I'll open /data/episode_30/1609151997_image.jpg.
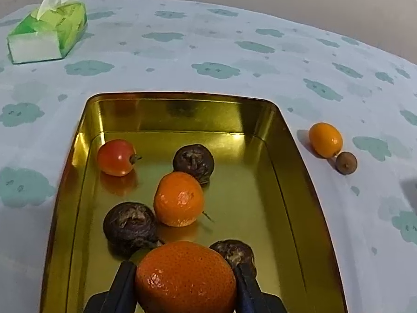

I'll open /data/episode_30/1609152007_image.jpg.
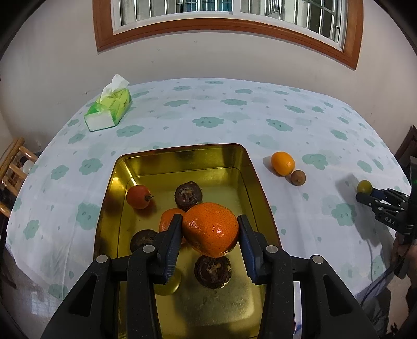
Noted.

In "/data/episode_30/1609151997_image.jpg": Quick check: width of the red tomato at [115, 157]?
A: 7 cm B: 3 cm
B
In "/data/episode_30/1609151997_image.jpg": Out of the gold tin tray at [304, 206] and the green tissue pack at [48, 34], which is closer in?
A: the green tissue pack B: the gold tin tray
B
